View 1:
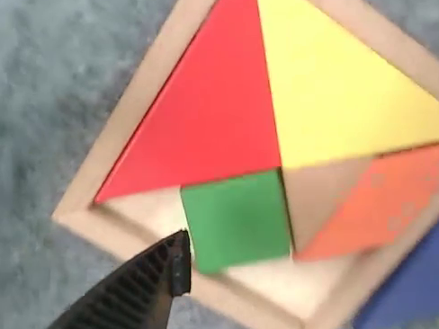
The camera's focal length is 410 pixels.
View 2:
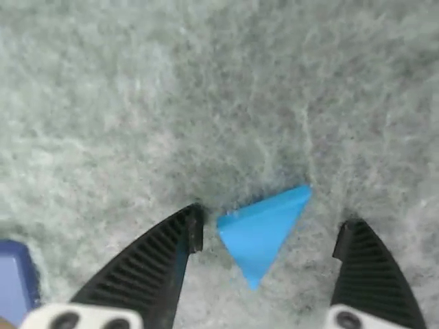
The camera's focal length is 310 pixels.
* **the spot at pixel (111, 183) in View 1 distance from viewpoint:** 14.8 centimetres
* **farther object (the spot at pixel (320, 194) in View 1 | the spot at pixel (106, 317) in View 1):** the spot at pixel (320, 194) in View 1
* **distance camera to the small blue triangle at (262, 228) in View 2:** 11.1 centimetres
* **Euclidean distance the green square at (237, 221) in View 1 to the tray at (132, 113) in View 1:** 5.5 centimetres
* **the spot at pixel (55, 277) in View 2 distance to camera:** 13.5 centimetres
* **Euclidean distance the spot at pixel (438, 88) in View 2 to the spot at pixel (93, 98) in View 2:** 10.8 centimetres
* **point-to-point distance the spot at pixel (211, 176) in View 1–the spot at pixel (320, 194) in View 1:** 4.1 centimetres
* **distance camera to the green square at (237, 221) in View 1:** 15.4 centimetres
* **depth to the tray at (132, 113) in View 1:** 14.3 centimetres
